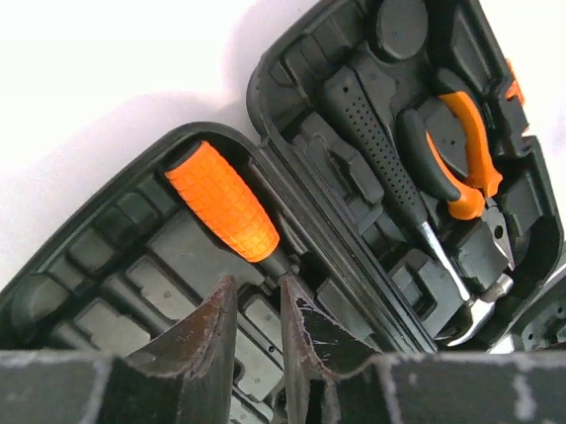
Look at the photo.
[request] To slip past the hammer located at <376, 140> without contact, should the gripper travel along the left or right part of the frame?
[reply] left
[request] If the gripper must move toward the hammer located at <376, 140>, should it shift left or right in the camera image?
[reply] right
